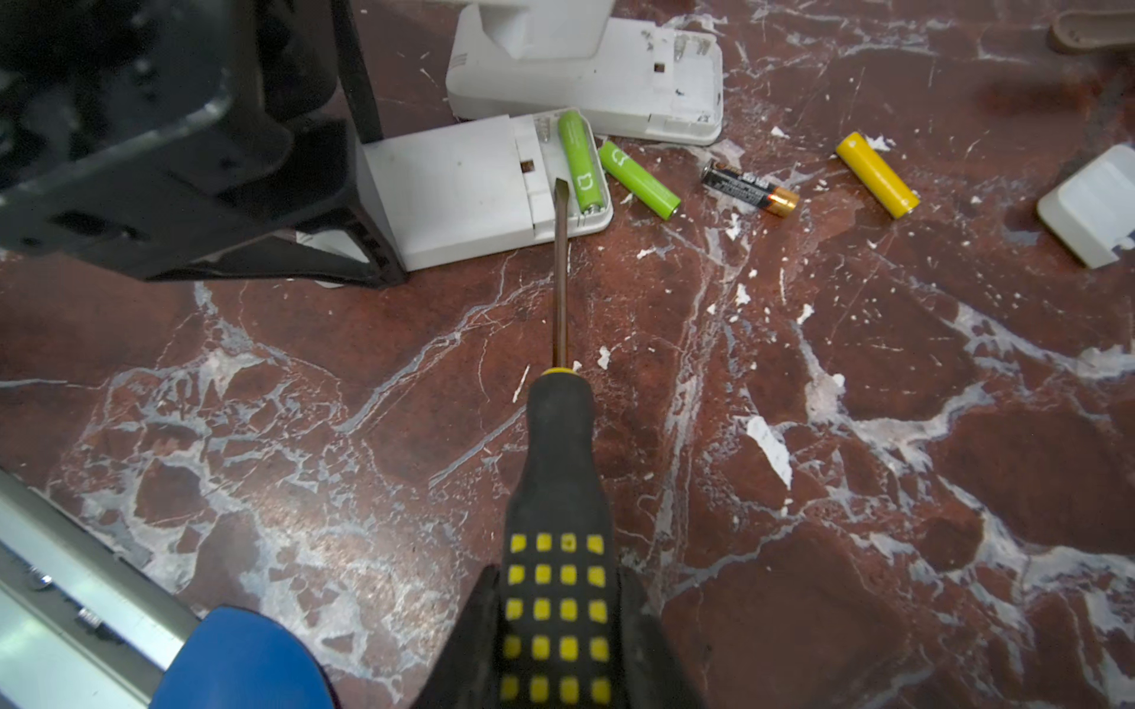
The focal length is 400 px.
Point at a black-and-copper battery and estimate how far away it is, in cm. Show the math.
Location: (754, 190)
Edge pixels: (703, 169), (795, 207)
Size in pixels = sqrt((795 - 703)^2 + (207 - 169)^2) = 100 px
True size: about 4.4 cm
Depth = focal length * true size / size in pixels = 400 * 4.4 / 100 = 17.6 cm
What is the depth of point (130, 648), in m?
0.136
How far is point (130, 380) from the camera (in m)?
0.158
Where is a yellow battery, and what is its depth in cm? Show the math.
Location: (888, 188)
Edge pixels: (845, 139), (909, 211)
Size in pixels = sqrt((909 - 845)^2 + (211 - 139)^2) = 96 px
True size: about 4.3 cm
Depth = focal length * true size / size in pixels = 400 * 4.3 / 96 = 17.9 cm
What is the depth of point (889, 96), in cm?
20.8
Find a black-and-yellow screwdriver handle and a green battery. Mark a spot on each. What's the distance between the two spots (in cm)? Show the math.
Black-and-yellow screwdriver handle: at (557, 653), depth: about 6.3 cm
Green battery: at (573, 129), depth: about 17.0 cm
Gap across the image: about 13.5 cm
Depth gap = 17.0 - 6.3 = 10.7 cm
Straight-line distance = sqrt(gap across the image^2 + depth gap^2) = sqrt(13.5^2 + 10.7^2) = 17.2 cm
